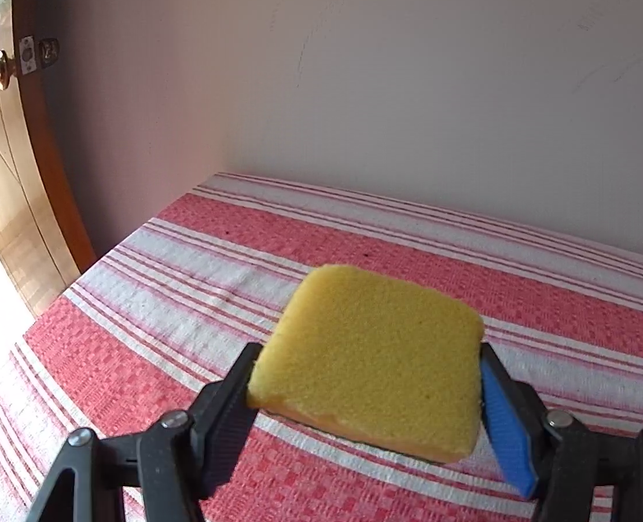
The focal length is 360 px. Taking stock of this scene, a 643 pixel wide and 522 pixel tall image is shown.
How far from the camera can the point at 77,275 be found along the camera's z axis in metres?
0.508

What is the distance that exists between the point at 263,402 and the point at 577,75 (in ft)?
1.016

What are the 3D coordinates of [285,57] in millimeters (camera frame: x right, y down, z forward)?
(-41, -198, 305)

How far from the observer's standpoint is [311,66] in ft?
0.988

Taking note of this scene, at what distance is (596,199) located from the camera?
0.246 m

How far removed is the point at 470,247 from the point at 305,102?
0.684 feet

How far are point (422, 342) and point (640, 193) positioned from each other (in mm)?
298

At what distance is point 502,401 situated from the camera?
77mm

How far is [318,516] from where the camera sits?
0.118 m

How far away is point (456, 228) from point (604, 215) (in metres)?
0.152

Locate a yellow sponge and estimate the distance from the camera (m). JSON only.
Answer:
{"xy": [377, 336], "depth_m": 0.098}

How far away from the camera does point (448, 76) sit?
0.255m

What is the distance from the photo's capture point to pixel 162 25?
1.085 feet

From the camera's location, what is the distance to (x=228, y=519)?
0.382ft

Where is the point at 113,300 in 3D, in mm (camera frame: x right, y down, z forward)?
(-155, 29, 230)

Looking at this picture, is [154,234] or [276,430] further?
[154,234]

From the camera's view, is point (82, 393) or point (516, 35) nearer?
point (82, 393)

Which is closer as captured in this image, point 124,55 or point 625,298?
point 625,298
